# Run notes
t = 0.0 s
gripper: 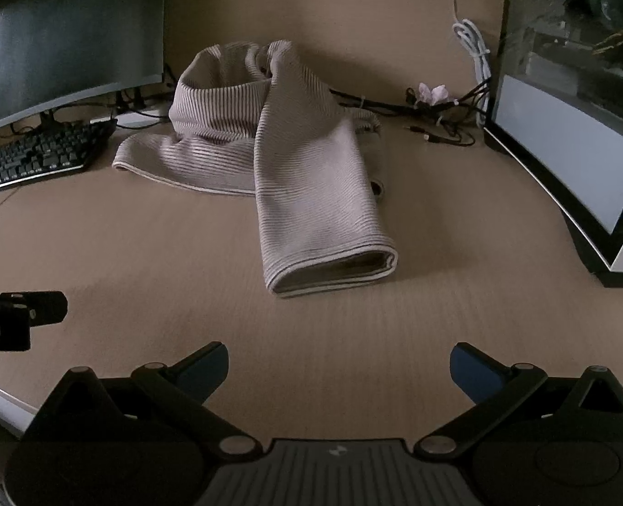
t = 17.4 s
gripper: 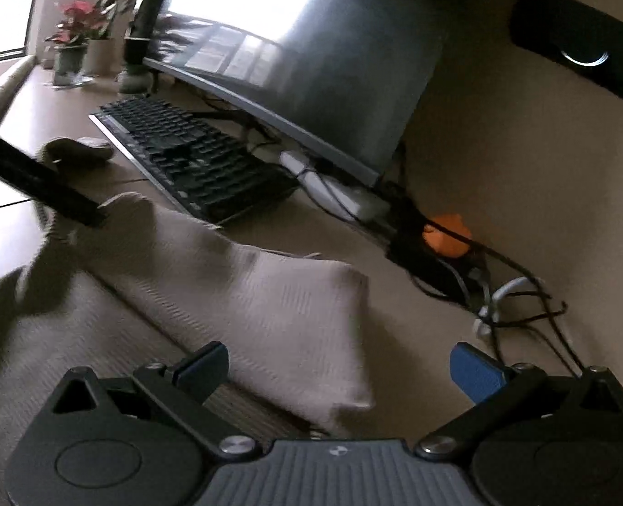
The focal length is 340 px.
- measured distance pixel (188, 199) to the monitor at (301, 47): 8.8 inches
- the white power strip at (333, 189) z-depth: 17.8 inches
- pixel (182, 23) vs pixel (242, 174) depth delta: 5.9 inches
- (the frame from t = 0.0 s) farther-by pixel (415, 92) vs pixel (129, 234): 9.7 inches
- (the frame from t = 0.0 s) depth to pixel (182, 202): 12.4 inches
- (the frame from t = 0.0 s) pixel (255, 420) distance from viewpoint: 6.0 inches
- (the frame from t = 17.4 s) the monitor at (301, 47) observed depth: 14.1 inches
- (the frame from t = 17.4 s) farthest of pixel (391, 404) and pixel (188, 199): pixel (188, 199)
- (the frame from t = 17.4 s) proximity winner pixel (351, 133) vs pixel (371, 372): pixel (371, 372)
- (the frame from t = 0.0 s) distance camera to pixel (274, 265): 8.5 inches
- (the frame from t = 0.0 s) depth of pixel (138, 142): 14.4 inches
